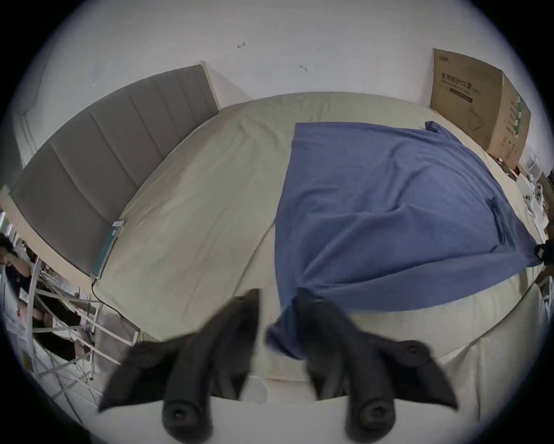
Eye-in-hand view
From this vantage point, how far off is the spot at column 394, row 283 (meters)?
About 0.132m
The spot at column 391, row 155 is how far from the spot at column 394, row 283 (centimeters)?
About 27.8cm
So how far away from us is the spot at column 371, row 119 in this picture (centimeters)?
About 40.5cm
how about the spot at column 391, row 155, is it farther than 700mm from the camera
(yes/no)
No
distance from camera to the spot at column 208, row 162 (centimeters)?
About 37.3cm
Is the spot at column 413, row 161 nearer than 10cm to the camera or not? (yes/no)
No
